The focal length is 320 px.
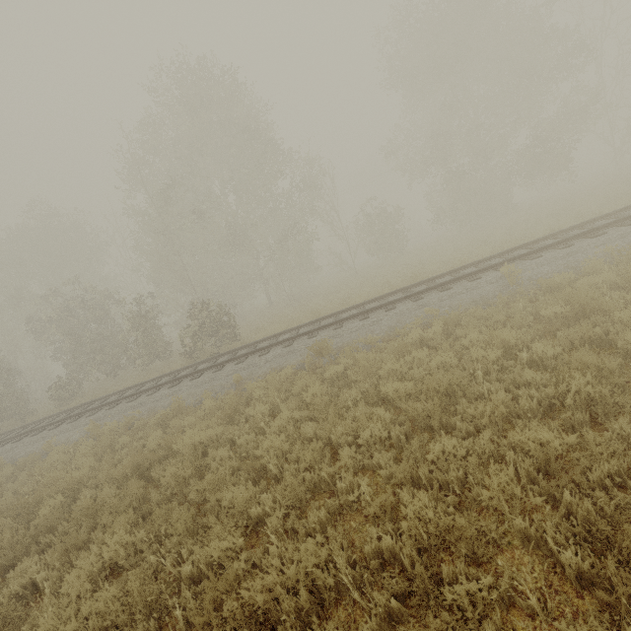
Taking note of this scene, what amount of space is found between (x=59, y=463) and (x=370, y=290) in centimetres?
1551

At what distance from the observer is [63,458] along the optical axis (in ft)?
32.4

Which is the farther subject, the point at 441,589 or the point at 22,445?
the point at 22,445

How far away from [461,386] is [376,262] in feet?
89.3

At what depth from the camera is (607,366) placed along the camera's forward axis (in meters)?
4.44

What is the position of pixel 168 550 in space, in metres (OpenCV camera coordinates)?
(-2.21, 3.52, 4.72)

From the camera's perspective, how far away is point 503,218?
25391mm

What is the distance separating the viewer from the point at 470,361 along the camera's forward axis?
22.6 ft

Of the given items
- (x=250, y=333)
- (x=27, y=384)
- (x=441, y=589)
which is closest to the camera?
(x=441, y=589)

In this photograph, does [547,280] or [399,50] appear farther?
[399,50]

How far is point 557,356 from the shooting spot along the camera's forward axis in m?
5.87

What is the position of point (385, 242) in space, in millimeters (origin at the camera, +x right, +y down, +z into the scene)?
(6076, -6421, 27578)

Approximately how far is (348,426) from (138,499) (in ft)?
14.5

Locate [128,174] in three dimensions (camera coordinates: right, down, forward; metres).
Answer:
(-13.02, -9.86, 21.98)

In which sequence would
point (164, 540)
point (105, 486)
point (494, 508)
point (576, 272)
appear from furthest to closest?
point (576, 272)
point (105, 486)
point (164, 540)
point (494, 508)

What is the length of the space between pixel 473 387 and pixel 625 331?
8.38ft

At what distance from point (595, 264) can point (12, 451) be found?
71.3 ft

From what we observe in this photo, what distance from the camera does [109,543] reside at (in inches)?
184

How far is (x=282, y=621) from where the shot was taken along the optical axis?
315 centimetres

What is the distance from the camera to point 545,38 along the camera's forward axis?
68.9 feet

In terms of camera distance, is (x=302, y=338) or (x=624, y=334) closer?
(x=624, y=334)

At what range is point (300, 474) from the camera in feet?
16.5
